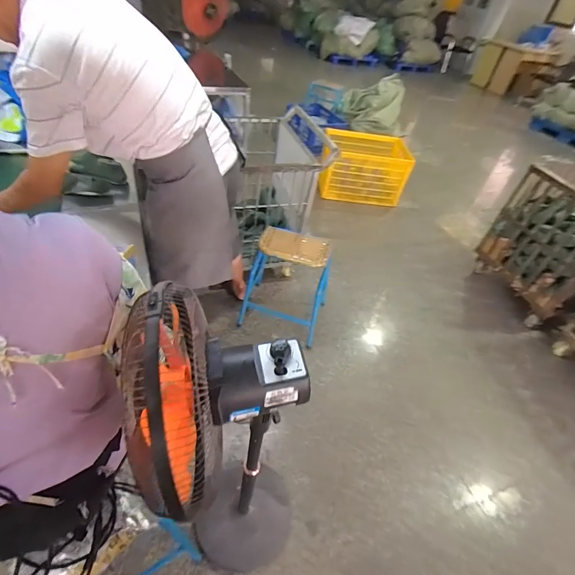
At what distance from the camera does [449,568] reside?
1193 mm

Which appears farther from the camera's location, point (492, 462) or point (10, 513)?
point (492, 462)

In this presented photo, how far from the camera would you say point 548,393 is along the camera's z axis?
1772mm

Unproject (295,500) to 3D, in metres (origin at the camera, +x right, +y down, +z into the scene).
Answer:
(0.029, 0.805, 1.303)

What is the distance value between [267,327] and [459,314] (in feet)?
3.855

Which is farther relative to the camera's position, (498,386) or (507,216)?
(507,216)

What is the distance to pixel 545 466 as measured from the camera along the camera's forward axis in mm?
1456

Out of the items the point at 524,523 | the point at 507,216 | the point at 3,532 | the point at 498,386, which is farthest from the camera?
the point at 507,216

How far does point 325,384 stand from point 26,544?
4.088ft

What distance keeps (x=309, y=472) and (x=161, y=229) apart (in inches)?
42.81

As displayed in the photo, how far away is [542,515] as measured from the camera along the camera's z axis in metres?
1.342

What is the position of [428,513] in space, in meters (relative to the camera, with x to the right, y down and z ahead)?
(0.533, 0.852, 1.299)

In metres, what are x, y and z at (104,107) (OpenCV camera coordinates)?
(-0.438, -0.429, 0.822)

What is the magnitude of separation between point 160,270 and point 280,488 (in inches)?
36.95

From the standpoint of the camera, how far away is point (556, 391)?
176.9 centimetres

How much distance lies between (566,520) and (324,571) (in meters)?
0.974

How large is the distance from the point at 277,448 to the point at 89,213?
112.2 cm

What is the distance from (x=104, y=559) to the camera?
62.9 cm

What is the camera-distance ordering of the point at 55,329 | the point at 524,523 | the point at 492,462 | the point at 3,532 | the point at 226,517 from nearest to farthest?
the point at 55,329 < the point at 3,532 < the point at 226,517 < the point at 524,523 < the point at 492,462

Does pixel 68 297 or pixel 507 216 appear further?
pixel 507 216

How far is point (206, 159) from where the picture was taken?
1.047m

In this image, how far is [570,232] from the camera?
6.018 ft

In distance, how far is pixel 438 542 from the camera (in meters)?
1.244
